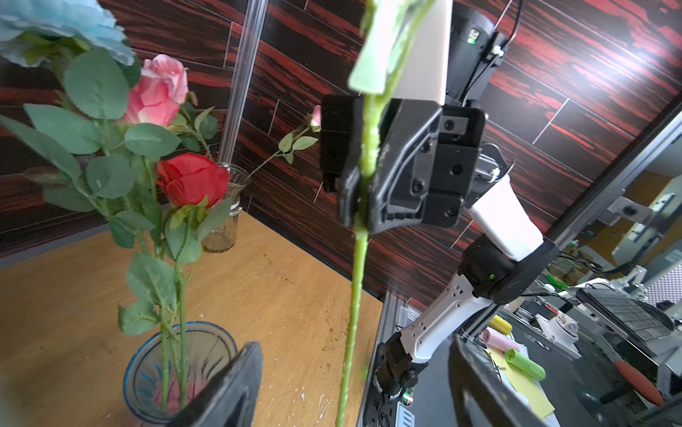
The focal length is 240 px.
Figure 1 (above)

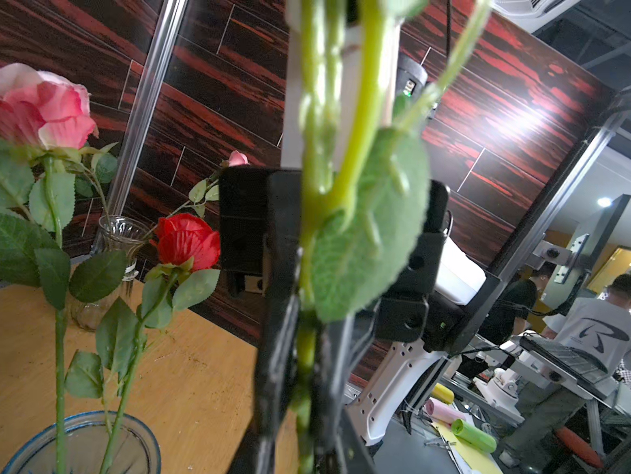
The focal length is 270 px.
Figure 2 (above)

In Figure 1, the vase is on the left.
